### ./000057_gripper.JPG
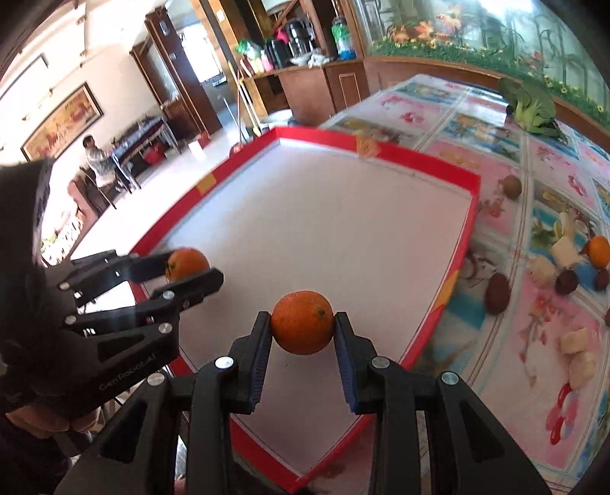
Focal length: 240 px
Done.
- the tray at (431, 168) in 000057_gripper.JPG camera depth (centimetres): 18.0
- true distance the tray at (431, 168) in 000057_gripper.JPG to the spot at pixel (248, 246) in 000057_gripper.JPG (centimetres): 17.9
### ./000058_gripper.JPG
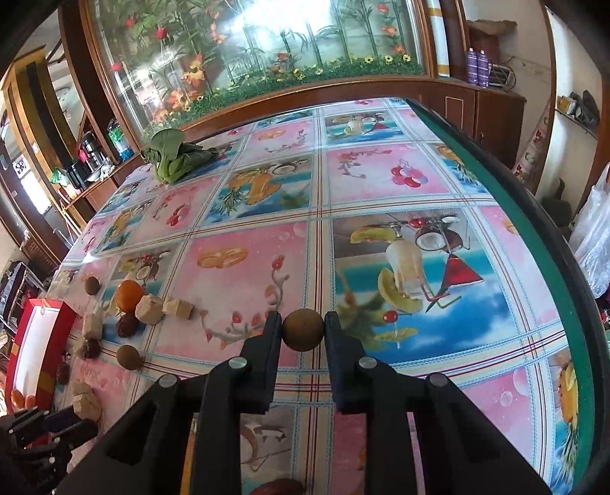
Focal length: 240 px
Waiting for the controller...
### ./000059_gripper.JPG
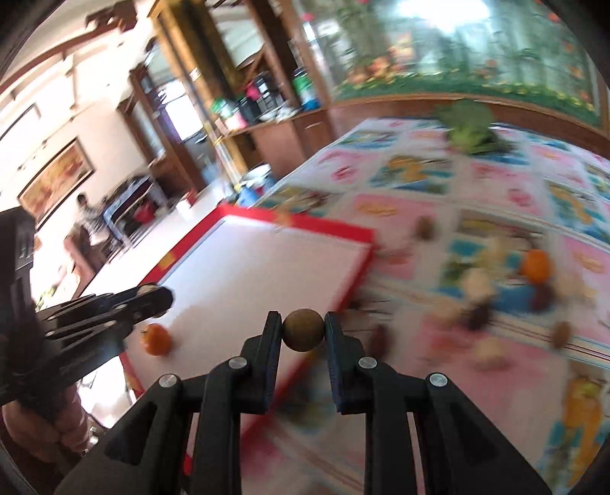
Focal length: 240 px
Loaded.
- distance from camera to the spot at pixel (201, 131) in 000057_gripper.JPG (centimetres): 300.4
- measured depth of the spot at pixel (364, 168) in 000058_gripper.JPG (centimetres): 25.1
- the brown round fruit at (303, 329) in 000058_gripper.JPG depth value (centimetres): 10.8
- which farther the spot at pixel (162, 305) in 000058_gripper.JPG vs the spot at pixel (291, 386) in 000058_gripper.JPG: spot at pixel (162, 305) in 000058_gripper.JPG
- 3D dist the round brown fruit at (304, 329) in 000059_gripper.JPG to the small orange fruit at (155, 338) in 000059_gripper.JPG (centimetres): 18.1
